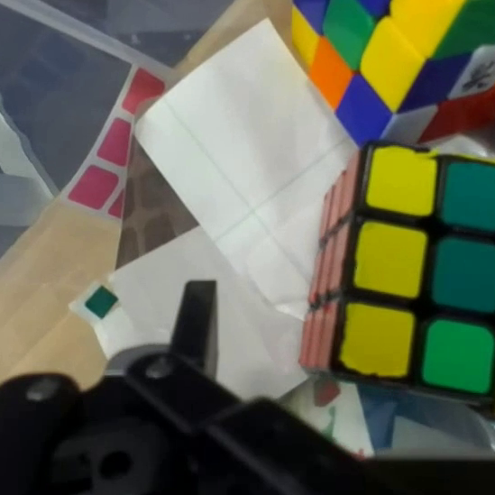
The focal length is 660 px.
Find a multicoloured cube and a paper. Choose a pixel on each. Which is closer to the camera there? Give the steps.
Multicoloured cube: at (447, 292), depth ≈ 14.3 cm
Paper: at (260, 333), depth ≈ 19.7 cm
Comparison: 14.3 < 19.7
Closer to the camera: multicoloured cube
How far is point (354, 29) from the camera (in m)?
0.174
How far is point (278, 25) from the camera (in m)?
0.212
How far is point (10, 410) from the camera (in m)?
0.101
